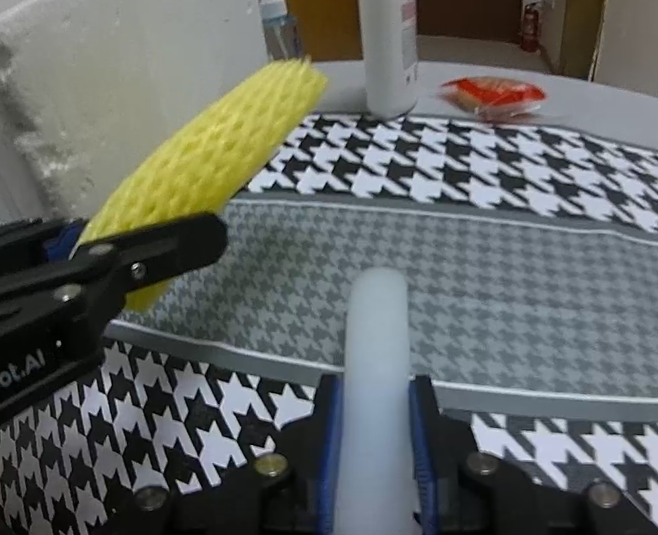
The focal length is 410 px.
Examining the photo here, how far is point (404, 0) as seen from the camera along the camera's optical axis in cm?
24.7

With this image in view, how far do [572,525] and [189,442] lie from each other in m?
0.136

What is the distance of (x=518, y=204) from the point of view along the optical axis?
217 mm

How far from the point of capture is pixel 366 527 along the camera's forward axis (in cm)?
9.0

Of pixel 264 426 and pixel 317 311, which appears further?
pixel 317 311

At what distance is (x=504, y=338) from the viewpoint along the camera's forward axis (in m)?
0.156

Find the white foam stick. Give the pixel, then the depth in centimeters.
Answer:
(377, 402), 11.4 centimeters

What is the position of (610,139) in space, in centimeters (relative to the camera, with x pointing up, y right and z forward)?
(11.0, 22.9, 26.4)

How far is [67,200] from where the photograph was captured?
153mm

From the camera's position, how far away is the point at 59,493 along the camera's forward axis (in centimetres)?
12.9

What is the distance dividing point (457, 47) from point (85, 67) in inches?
138.25

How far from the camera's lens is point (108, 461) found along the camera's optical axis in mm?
140

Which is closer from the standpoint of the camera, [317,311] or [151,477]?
[151,477]

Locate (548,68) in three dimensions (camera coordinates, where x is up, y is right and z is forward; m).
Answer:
(1.539, 1.608, 2.469)

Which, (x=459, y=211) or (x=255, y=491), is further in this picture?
(x=459, y=211)

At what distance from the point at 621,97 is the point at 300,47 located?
13.41 inches

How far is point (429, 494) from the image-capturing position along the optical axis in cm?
7.0

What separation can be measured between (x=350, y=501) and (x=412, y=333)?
84mm
